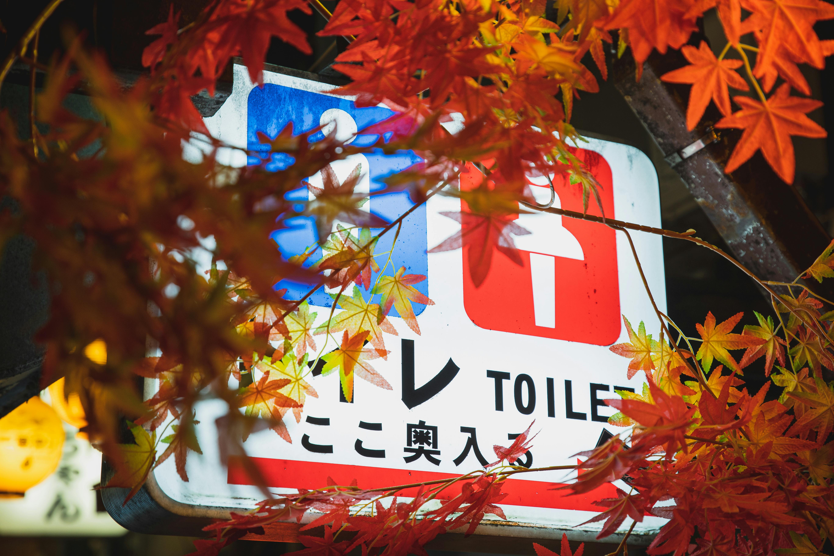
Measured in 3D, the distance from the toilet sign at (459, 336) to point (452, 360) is 2.8cm.
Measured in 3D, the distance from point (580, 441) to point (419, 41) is 53.6cm.
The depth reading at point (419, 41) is 62.0cm.
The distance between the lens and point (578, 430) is 99.6cm.
